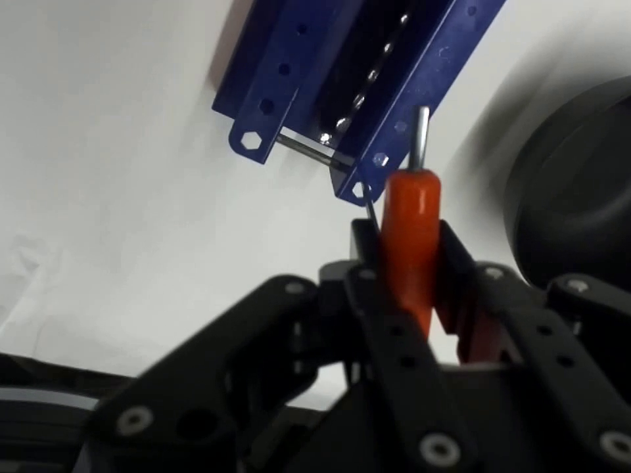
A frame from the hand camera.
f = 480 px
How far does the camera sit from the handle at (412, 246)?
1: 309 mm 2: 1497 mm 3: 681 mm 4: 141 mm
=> 4
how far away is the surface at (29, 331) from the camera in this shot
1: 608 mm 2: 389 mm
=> 2
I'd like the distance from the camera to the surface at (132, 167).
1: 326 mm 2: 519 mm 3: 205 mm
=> 1
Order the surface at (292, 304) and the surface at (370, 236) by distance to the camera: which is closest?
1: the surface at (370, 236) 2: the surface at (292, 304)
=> 2
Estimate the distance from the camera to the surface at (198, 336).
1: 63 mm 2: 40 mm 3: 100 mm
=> 3
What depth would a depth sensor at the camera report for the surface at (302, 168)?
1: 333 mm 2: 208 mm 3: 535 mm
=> 1
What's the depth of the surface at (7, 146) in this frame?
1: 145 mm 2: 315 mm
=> 2
